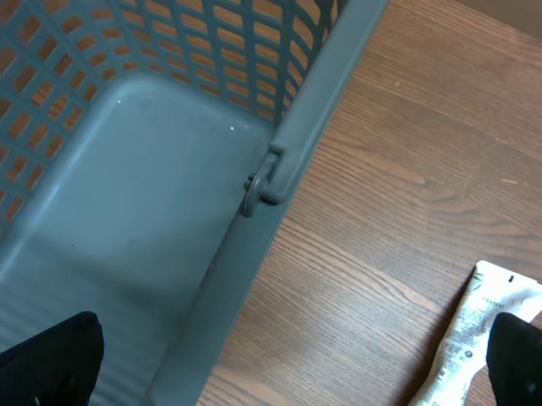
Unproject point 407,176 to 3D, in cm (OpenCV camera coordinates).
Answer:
(16.0, -3.1, 42.4)

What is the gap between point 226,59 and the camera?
1.131 ft

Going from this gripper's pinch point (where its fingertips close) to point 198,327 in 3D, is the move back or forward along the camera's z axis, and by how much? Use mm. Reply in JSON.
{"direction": "forward", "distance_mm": 32}

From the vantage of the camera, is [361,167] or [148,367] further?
[361,167]

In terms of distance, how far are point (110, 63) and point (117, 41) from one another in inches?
1.28

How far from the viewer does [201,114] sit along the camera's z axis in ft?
1.40

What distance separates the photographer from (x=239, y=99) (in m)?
0.40

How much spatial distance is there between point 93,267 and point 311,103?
0.33 m

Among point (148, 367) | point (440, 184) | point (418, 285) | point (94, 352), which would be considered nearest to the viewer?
point (94, 352)

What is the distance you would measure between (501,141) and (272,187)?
0.41m

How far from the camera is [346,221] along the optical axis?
0.41 m

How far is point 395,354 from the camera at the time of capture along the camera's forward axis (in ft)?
1.23

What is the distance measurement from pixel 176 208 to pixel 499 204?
1.202 ft

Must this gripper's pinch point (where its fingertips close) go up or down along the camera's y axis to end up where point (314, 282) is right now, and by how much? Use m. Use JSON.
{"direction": "down", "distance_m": 0.052}

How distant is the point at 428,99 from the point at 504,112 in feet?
0.31

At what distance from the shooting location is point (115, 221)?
39.8 cm

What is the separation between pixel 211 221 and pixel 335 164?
15.9 centimetres

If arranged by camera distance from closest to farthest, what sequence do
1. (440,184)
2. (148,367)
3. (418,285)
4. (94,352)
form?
(94,352) < (148,367) < (418,285) < (440,184)

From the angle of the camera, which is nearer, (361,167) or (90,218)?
(90,218)

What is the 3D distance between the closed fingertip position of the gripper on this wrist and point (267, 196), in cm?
5.5

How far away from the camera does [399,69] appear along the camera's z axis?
0.46 metres

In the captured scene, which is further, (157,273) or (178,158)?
(178,158)

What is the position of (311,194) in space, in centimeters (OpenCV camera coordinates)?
(4.7, -1.0, 42.3)

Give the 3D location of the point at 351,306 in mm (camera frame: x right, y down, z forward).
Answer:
(87, 111, 388)

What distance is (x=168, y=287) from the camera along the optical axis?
379 mm

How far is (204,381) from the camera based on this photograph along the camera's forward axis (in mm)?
124

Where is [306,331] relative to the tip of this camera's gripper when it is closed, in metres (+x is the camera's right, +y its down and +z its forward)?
(0.033, 0.101, 0.289)
